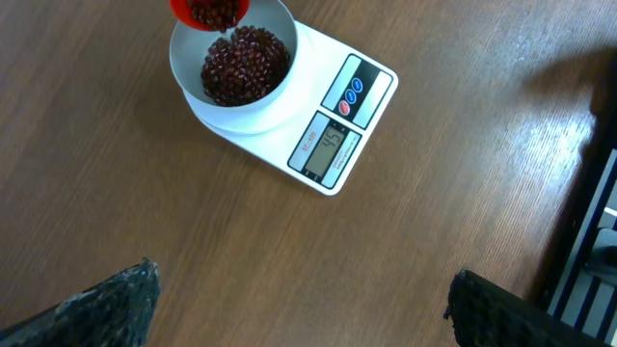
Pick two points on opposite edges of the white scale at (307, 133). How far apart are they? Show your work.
Actual size ≈ 15.2 cm
Edges: (254, 154), (322, 34)
Size in pixels = √((322 − 254)² + (154 − 34)²) = 138 px
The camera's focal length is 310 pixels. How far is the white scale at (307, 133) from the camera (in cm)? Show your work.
Depth = focal length × actual size / size in pixels = 310 × 15.2 / 138 = 34.1 cm
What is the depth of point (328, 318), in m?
0.327
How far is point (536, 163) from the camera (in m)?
0.332
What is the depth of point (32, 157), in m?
0.379
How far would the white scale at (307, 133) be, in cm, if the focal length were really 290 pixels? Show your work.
Depth = focal length × actual size / size in pixels = 290 × 15.2 / 138 = 31.9 cm
